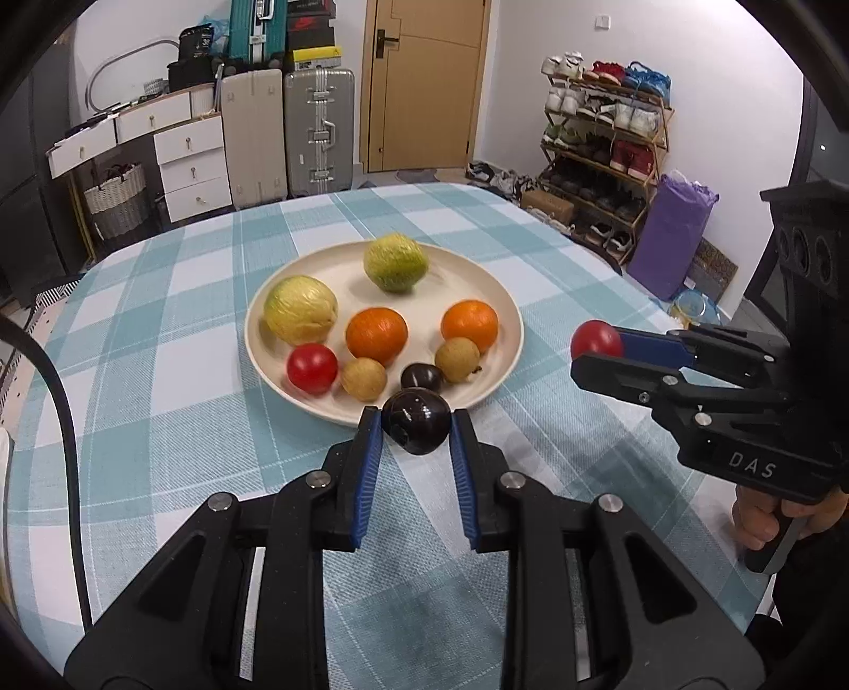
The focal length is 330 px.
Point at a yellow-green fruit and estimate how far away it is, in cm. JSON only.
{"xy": [300, 309], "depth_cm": 19.8}
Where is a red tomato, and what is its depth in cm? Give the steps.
Location: (312, 368)
Endpoints: (301, 391), (323, 344)
Span in pixels = √((323 − 301)² + (391 − 344)²) = 52 px
True span ≈ 3.1 cm
Depth = focal length × true span / span in pixels = 330 × 3.1 / 52 = 19.7 cm
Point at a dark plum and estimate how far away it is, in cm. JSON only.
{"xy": [417, 428], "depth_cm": 10.9}
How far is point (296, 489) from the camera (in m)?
0.07
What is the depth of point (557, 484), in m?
0.16
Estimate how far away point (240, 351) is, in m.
0.22
